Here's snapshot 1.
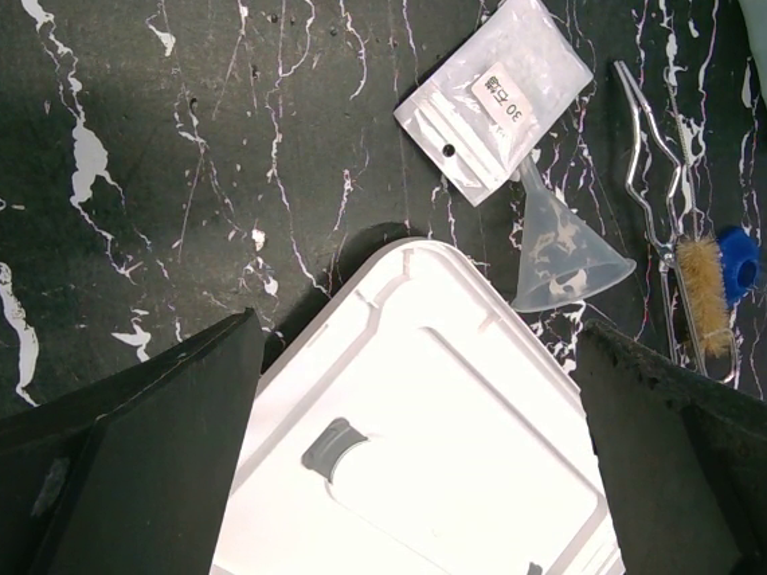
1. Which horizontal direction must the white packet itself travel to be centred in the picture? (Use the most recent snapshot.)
left
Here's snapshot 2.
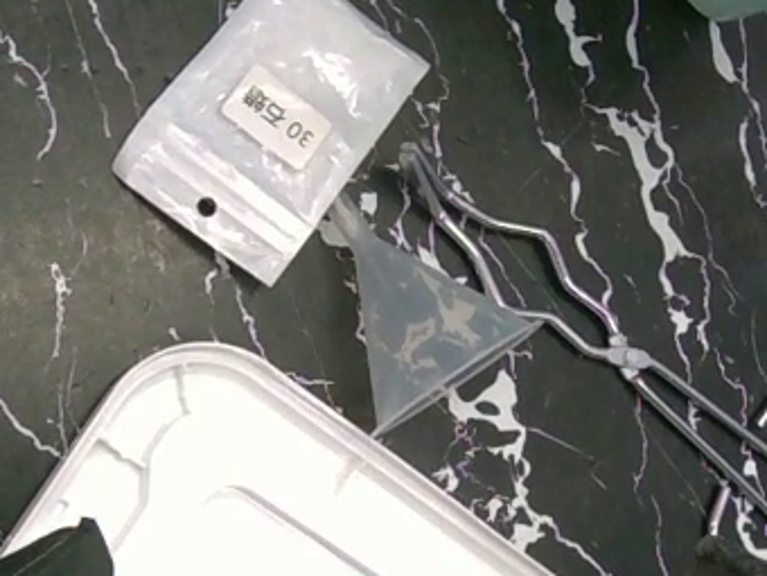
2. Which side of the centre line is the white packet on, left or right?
left
